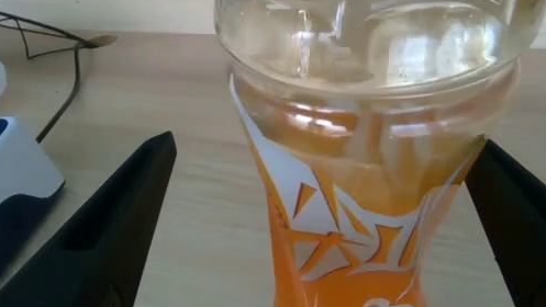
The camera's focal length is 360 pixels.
The distance between the lens and the spot at column 470, row 249 is 19.5 cm.
The range from the camera to the spot at column 13, row 61 is 50.2 cm.
The difference in camera distance, the spot at column 210, row 134 minus the spot at column 246, row 188, is 5.7 cm.
Along the camera's viewing axis, the spot at column 179, row 283 is 20.5 cm out.
Measured from the camera, the spot at column 163, row 281 is 20.7 cm away.
The estimated depth of the spot at column 99, row 272 from the camera is 7.2 cm.
